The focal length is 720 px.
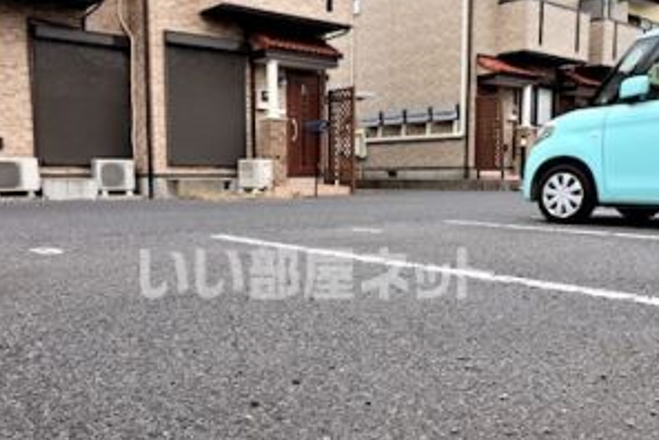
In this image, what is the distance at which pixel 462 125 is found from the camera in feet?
58.4

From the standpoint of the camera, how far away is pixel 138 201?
10744 millimetres

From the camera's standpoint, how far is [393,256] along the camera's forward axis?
14.5 feet

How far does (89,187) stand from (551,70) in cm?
1306

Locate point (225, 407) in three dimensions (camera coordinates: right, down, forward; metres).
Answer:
(-0.25, 0.46, 1.72)

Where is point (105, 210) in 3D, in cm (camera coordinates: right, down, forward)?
(-261, -10, 837)

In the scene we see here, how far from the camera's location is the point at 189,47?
1258 centimetres

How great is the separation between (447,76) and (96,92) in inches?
363

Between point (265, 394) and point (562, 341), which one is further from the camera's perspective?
point (562, 341)

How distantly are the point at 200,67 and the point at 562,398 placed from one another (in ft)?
38.5

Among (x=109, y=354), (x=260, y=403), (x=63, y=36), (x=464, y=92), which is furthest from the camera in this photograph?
(x=464, y=92)

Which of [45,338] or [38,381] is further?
[45,338]

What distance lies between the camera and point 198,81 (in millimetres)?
12756

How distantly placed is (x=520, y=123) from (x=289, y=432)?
1824 centimetres

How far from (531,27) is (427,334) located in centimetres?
1663

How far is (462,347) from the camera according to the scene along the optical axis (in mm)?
2315

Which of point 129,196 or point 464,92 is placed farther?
point 464,92

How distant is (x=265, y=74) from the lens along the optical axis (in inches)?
529

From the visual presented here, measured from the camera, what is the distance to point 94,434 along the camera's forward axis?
1.53m

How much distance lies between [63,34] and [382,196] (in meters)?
5.89

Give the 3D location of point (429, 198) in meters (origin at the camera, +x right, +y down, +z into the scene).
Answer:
(1.66, -0.33, 12.14)

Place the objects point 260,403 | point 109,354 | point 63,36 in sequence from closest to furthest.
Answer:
point 260,403 → point 109,354 → point 63,36

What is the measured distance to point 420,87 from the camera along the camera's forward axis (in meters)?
18.7
